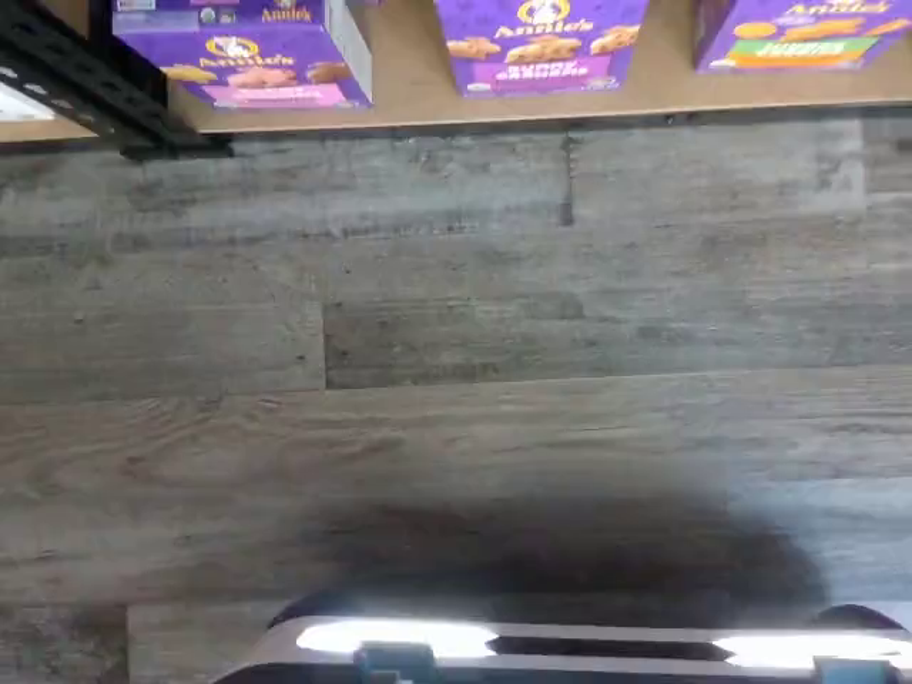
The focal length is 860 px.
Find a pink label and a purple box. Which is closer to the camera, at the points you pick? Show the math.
Pink label: at (299, 96), depth ≈ 69.9 cm
Purple box: at (510, 46), depth ≈ 62.3 cm
Comparison: 62.3 < 69.9
Closer to the camera: purple box
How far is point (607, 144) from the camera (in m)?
0.802
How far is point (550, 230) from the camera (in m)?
0.802
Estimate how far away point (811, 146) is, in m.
0.790
